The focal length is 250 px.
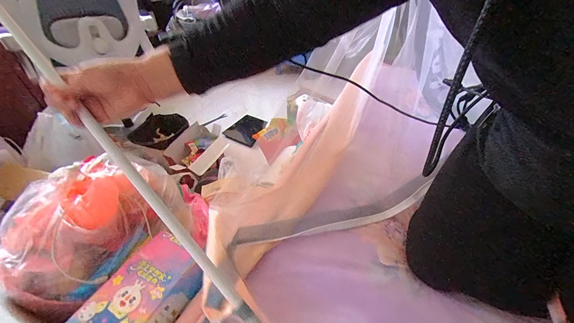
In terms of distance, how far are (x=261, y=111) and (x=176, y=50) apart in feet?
4.94

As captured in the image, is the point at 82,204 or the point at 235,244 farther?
the point at 235,244

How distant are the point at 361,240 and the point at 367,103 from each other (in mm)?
511

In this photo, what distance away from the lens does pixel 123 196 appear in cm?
48.8

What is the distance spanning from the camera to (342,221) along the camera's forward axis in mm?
576

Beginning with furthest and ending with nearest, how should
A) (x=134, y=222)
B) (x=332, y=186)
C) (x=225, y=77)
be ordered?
(x=332, y=186) > (x=134, y=222) > (x=225, y=77)

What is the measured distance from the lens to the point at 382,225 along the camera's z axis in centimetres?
58.3

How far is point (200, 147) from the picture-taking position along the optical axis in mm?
1255

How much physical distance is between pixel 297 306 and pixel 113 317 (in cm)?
30.0

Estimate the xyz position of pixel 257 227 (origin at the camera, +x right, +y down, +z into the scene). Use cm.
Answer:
(-6.2, 14.0, 53.9)

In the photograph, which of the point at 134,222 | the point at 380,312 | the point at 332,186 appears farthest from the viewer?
the point at 332,186

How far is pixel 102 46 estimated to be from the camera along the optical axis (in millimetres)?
1069

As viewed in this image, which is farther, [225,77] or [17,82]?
[17,82]

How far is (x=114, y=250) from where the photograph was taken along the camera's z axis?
47.9 centimetres

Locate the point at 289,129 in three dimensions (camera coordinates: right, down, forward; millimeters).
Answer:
(14, -153, 1210)

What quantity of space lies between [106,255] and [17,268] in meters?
0.12

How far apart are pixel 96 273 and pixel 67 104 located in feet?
1.02

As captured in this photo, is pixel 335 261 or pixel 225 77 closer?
pixel 225 77

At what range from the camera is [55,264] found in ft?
1.37

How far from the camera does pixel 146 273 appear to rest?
1.505 feet

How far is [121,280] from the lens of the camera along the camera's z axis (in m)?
0.45

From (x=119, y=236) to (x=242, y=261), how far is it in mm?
234

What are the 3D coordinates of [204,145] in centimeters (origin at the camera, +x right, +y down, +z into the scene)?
(-41.0, -8.2, 126.6)
